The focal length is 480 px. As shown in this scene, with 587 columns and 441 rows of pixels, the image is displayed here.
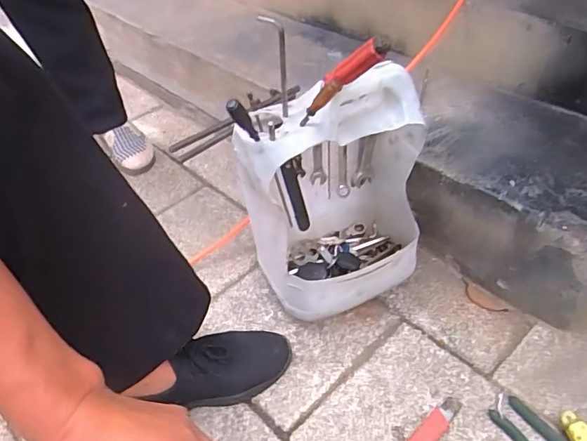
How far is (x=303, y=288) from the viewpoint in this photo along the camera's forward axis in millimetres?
668

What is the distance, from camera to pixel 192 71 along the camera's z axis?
109.4 centimetres

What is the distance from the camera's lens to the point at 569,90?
77.1 cm

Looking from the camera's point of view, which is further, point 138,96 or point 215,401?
point 138,96

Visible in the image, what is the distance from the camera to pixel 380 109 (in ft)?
2.02

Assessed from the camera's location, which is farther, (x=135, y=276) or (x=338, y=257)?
(x=338, y=257)

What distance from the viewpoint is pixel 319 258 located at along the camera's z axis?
0.79m

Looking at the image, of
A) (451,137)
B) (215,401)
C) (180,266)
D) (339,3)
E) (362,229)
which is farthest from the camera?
(339,3)

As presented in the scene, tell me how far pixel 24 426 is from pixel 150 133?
920 mm

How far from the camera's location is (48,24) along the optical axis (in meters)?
0.88

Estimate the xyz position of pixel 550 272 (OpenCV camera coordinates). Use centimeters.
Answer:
(35.1, 7.1, 66.0)

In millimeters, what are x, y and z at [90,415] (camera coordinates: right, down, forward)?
(-145, 139, 343)

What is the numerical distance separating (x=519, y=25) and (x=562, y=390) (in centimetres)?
55.4

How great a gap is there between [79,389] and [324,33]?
92.9 cm

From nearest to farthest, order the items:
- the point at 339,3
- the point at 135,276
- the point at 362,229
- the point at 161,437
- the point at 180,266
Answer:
the point at 161,437 → the point at 135,276 → the point at 180,266 → the point at 362,229 → the point at 339,3

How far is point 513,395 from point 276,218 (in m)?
0.39

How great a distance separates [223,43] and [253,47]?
87mm

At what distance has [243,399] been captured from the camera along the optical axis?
0.65 metres

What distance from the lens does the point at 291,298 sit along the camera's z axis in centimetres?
69.6

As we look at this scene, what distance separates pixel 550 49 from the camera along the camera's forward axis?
76.0cm

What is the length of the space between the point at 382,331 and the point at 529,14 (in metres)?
0.55

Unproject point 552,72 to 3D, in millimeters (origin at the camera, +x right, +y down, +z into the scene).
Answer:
(417, -238, 778)

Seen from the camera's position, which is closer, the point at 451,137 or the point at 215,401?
the point at 215,401
